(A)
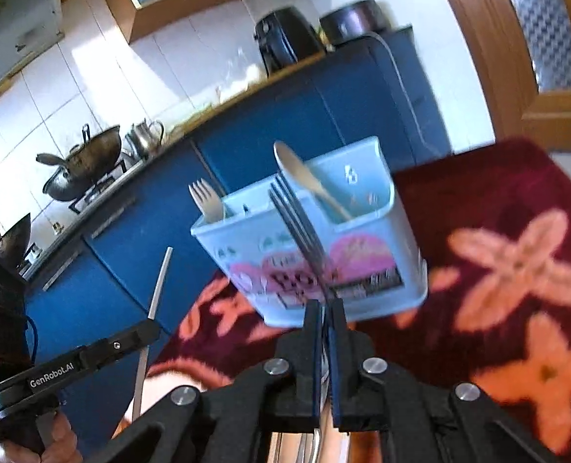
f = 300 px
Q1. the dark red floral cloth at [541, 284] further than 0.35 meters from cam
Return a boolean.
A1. false

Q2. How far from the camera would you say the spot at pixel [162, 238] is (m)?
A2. 0.743

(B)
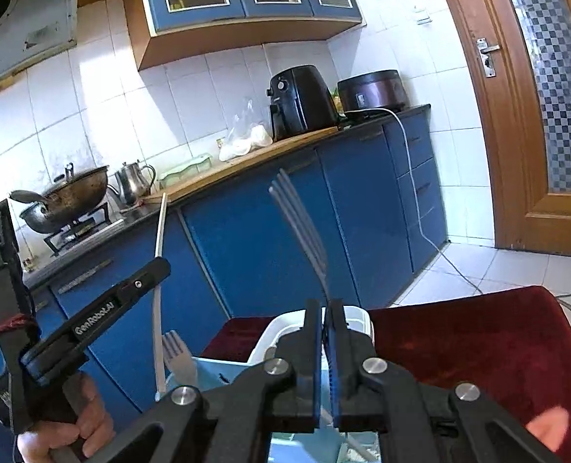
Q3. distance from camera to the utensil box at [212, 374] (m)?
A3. 0.255

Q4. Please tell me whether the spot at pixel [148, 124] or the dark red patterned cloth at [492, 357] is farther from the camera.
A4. spot at pixel [148, 124]

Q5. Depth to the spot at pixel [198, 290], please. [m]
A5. 0.747

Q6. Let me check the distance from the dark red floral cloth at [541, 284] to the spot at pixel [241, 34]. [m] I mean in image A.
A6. 1.563

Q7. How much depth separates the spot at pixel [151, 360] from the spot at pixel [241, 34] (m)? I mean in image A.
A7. 0.531

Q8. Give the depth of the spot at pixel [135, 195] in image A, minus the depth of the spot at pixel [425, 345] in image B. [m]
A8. 0.357

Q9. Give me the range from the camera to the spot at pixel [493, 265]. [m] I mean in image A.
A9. 0.228

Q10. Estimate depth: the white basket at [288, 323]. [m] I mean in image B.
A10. 0.367

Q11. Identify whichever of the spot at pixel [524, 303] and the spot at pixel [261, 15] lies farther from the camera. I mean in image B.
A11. spot at pixel [261, 15]

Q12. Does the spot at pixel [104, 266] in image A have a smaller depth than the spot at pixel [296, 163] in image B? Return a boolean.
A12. true

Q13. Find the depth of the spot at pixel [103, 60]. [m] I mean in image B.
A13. 0.917

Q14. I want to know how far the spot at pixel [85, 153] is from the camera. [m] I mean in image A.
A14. 0.702

